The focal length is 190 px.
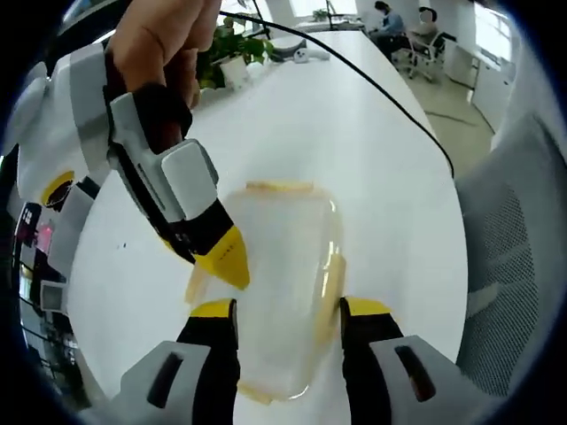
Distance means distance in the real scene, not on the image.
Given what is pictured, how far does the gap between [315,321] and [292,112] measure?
36.3 centimetres

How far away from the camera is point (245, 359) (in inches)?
6.20

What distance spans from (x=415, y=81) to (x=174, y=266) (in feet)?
10.121

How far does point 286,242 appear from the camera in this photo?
21.6cm

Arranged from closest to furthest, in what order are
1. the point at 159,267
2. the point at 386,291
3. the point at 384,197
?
the point at 386,291
the point at 384,197
the point at 159,267

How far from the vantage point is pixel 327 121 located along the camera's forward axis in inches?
12.05

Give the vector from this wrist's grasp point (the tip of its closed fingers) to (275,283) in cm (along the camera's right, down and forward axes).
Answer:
(-1.1, 2.7, 7.1)

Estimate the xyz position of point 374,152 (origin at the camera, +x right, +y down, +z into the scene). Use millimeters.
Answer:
(128, -90, 249)

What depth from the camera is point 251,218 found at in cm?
24.4

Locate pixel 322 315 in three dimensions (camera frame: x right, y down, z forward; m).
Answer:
(0.034, 0.103, 0.167)

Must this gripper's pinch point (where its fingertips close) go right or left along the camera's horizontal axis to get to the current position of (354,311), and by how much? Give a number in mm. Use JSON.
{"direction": "right", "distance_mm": 37}

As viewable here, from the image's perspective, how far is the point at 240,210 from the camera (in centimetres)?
25.5

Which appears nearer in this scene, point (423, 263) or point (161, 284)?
point (423, 263)

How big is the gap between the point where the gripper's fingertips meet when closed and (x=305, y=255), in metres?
0.082

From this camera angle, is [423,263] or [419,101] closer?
[423,263]

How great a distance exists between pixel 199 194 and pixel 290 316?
0.159 metres

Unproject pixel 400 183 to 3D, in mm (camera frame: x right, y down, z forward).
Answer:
(147, -39, 215)

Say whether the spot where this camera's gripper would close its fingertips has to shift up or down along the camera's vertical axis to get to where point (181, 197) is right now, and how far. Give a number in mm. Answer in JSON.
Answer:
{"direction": "up", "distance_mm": 56}

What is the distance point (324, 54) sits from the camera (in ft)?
1.588

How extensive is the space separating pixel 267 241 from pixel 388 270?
0.469ft

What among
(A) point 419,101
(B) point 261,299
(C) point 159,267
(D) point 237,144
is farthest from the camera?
(A) point 419,101

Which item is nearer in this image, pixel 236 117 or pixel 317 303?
pixel 317 303

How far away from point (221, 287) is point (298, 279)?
96mm

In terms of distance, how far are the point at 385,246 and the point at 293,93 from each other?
403 mm

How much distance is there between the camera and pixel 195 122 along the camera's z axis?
45.9 centimetres

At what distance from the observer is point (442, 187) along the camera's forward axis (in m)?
0.195

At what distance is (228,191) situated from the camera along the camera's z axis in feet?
0.913
